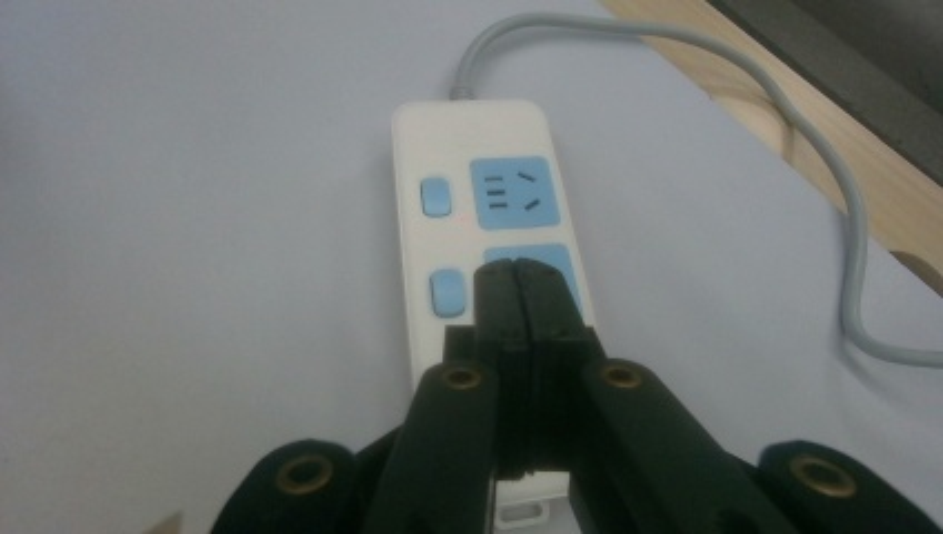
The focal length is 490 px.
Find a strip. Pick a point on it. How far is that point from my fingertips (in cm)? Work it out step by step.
Where the fingertips would meet: at (508, 295), depth ≈ 11.2 cm
Strip: at (445, 134), depth ≈ 21.1 cm
Ahead = object depth − fingertip depth = 21.1 − 11.2 = 9.9 cm
Right of the fingertips ≈ -2.0 cm
Down from the fingertips ≈ -6.4 cm
Total distance = √(ahead² + right² + down²) = √(9.9² + (-2.0)² + (-6.4)²) = 12.0 cm
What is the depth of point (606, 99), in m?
0.27
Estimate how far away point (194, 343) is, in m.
0.19
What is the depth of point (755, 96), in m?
0.31
